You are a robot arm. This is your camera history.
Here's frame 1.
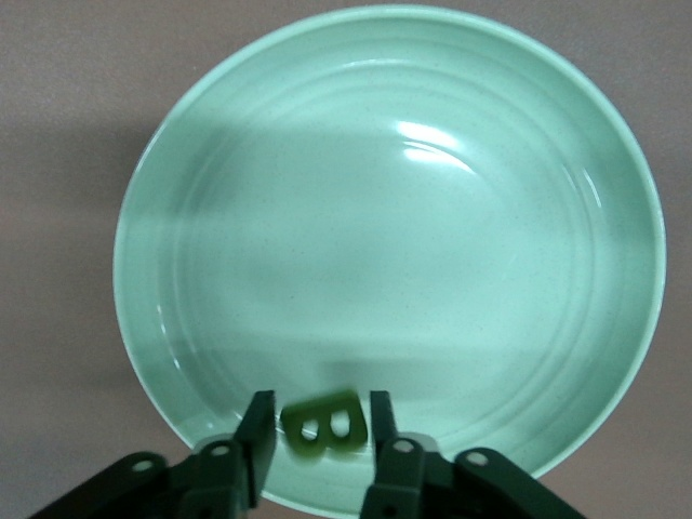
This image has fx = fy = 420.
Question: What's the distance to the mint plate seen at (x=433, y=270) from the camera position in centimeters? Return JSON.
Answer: {"result_cm": 17}

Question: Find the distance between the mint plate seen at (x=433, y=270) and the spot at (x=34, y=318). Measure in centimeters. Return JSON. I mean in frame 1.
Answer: {"result_cm": 17}

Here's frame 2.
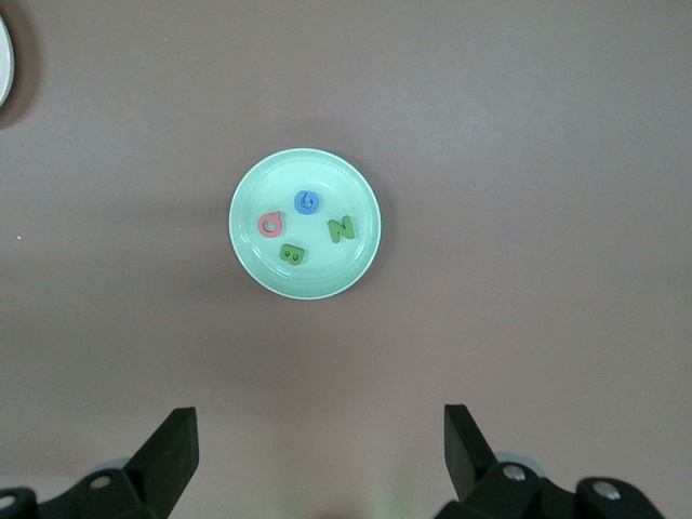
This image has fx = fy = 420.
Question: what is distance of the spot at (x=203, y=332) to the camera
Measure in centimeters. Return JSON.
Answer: {"result_cm": 62}

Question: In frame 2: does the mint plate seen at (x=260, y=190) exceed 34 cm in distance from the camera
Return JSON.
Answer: {"result": true}

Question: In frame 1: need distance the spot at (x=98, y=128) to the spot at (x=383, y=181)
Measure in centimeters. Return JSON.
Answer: {"result_cm": 11}

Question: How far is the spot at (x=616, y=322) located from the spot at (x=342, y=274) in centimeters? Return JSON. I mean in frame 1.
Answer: {"result_cm": 10}

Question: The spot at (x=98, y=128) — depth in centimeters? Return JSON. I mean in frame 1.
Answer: {"result_cm": 16}

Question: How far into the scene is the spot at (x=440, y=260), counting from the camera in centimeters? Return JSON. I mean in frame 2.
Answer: {"result_cm": 57}

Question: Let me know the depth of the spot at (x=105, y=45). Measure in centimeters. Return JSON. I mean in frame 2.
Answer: {"result_cm": 53}

